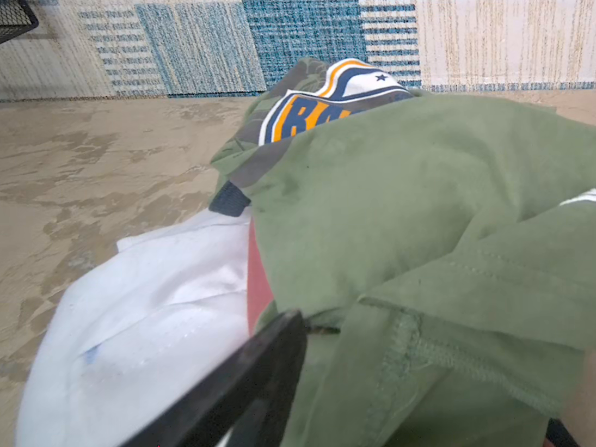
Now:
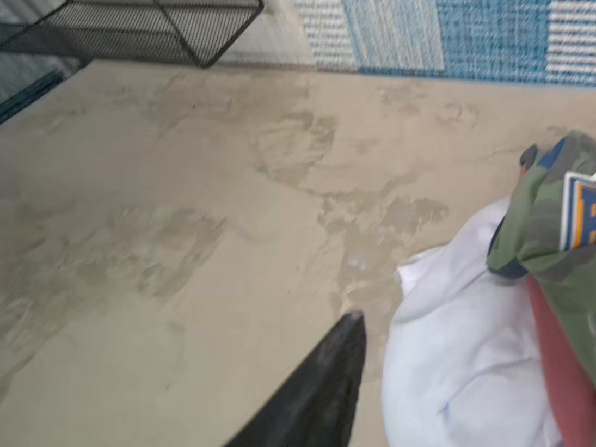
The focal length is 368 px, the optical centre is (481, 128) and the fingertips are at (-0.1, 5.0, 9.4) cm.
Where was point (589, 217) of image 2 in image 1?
[294, 115]
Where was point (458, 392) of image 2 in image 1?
[122, 331]
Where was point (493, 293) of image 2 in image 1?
[211, 230]
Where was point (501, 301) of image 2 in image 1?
[220, 237]
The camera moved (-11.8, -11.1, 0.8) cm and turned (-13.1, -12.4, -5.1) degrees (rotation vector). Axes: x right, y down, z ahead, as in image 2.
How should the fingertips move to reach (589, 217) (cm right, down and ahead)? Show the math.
Same point in image 1: (294, 115)
Lens distortion: small
Corrected for the turn = (294, 115) rotated by (13.1, 12.4, 5.1) degrees = (386, 20)
Disparity in x = 386 - 589 = -203 px
Pixels from centre = 386 - 481 = -95 px
Depth = (focal length * move right - pixels from centre * move ahead) / disparity = (368 * (-11.8) - (-95) * 0.8) / (-203) = (-4342.4 - (-76)) / (-203) = -4266.4 / (-203) = 21.0 cm
Right of the camera: about 6.2 cm
Down from the camera: about 4.8 cm
Offset = (right, down, depth) - fingertips = (6.2, 4.8, 21.0) - (-0.1, 5.0, 9.4) = (6.3, -0.2, 11.6) cm
Between the fingers? no
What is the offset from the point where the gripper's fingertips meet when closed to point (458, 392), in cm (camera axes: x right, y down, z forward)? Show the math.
Same point in image 1: (122, 331)
Lens distortion: small
Corrected for the turn = (122, 331) rotated by (13.1, 12.4, 5.1) degrees = (262, 189)
Disparity in y = 189 - 392 = -203 px
Pixels from centre = 189 - 128 = 61 px
Depth = (focal length * move down - pixels from centre * move ahead) / disparity = (368 * (-11.1) - 61 * 0.8) / (-203) = (-4084.8 - 48.8) / (-203) = -4133.6 / (-203) = 20.4 cm
Right of the camera: about -1.3 cm
Down from the camera: about 13.8 cm
Offset = (right, down, depth) - fingertips = (-1.3, 13.8, 20.4) - (-0.1, 5.0, 9.4) = (-1.2, 8.8, 11.0) cm
Between the fingers? no
